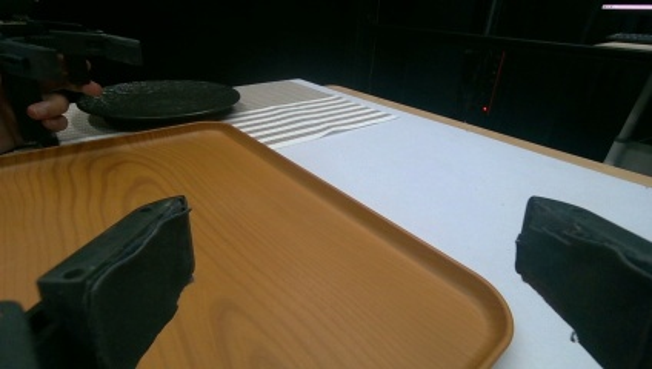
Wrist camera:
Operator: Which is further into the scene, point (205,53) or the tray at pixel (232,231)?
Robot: point (205,53)
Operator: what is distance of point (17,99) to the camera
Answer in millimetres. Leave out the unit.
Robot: 306
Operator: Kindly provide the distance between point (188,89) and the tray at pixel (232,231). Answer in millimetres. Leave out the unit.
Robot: 394
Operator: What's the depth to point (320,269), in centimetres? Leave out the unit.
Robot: 20.7
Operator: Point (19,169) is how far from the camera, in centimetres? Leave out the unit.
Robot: 29.8
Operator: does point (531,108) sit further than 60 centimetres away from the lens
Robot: Yes.
